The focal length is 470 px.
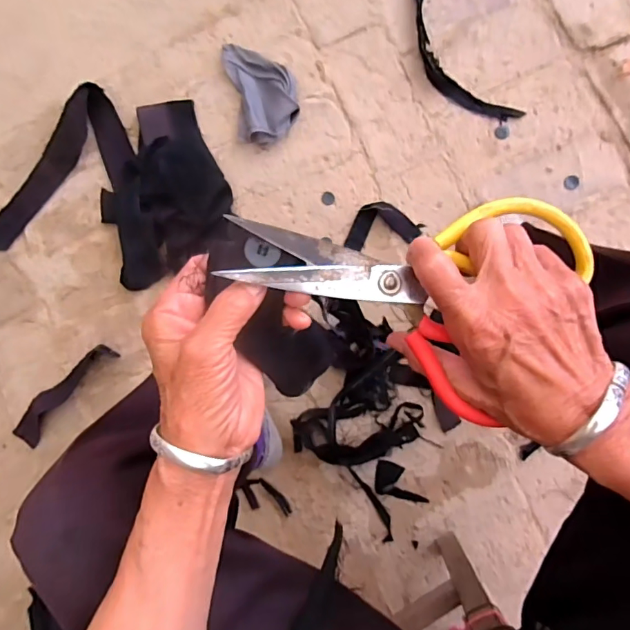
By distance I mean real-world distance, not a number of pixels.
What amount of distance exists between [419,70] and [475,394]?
66.8 centimetres

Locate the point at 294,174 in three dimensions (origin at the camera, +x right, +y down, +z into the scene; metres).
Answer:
(-0.036, -0.234, 0.780)

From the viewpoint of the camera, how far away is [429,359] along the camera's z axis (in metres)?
0.284

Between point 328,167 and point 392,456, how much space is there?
477 millimetres

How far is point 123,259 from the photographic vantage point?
0.781 metres

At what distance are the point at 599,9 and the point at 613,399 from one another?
0.781 m

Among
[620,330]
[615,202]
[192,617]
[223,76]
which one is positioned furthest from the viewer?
[223,76]

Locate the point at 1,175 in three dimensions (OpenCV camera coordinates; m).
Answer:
(-0.572, -0.253, 0.835)

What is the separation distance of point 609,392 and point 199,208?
0.633 meters

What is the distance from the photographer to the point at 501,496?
71.9 cm

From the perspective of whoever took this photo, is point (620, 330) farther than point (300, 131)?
No

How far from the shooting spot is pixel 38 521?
0.309m

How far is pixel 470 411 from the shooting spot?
0.930ft

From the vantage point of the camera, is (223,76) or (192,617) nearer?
(192,617)

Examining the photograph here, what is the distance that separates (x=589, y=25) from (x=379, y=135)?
1.199 ft

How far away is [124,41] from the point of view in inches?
32.81

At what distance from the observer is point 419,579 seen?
2.337ft

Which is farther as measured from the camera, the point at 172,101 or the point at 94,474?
the point at 172,101

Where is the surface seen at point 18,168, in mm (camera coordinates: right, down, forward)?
(-538, -264, 832)

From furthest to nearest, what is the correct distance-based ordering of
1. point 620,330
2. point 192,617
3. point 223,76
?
point 223,76 > point 620,330 > point 192,617

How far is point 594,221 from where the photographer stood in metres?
0.725

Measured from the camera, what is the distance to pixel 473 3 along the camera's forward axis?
0.769 metres

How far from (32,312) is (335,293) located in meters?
0.739
